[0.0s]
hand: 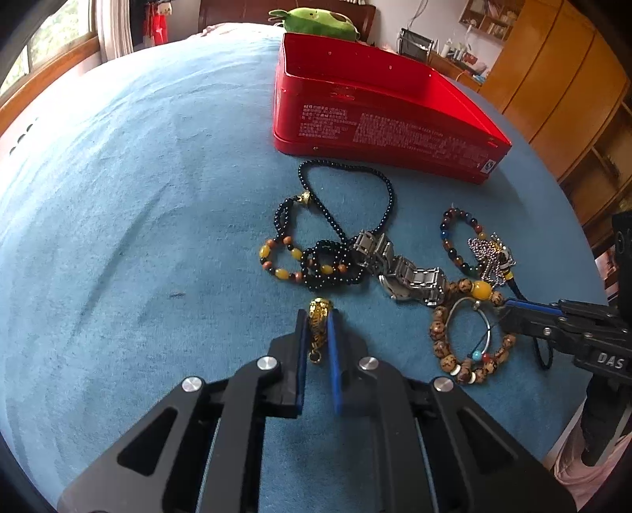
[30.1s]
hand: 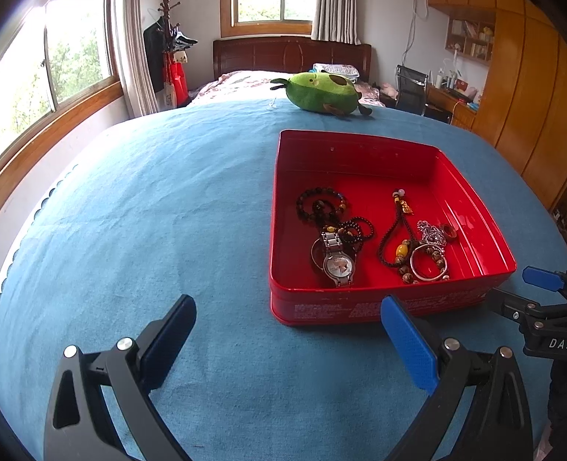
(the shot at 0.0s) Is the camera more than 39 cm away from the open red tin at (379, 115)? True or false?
false
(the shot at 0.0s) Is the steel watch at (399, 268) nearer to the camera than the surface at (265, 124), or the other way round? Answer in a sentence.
Of the steel watch at (399, 268) and the surface at (265, 124), the one nearer the lens is the steel watch at (399, 268).
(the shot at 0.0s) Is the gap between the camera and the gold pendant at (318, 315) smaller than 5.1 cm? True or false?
false
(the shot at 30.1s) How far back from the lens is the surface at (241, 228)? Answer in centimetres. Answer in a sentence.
From where the picture was taken, the surface at (241, 228) is about 25.4 cm away.
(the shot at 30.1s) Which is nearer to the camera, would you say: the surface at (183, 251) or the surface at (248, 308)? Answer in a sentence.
Measured from the camera, the closer of the surface at (183, 251) and the surface at (248, 308) is the surface at (248, 308).
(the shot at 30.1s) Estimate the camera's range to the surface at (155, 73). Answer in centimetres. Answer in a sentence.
Measured from the camera, the surface at (155, 73) is 149.2 cm away.
